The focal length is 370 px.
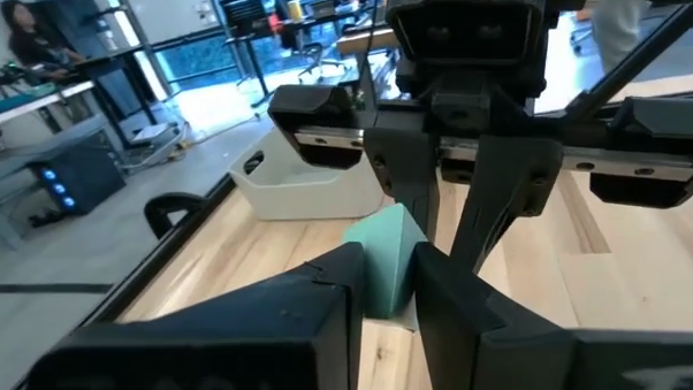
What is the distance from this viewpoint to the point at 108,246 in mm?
2323

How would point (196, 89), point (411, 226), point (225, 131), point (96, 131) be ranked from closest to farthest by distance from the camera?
point (411, 226)
point (96, 131)
point (225, 131)
point (196, 89)

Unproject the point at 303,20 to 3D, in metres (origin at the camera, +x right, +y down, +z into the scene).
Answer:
(-0.450, -1.826, 3.896)

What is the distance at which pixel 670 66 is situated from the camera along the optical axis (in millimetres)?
2328

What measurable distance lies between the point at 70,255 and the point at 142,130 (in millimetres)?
1959

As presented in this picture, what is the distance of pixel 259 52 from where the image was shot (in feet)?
14.211

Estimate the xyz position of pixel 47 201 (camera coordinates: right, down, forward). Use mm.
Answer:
(-2377, 55, 2970)

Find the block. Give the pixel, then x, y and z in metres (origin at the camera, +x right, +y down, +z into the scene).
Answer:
(381, 262), at (0.009, 0.018, 0.097)

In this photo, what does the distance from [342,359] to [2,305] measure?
279.6 centimetres

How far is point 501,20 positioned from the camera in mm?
126

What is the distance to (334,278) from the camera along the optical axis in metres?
0.072

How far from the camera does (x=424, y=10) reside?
5.24 inches

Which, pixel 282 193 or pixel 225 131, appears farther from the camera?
pixel 225 131

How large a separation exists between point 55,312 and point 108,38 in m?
3.031

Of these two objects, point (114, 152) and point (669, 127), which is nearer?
point (669, 127)

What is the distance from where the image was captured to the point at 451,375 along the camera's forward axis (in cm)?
6.9

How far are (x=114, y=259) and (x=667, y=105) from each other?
255.3 cm

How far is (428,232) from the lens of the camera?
161 mm
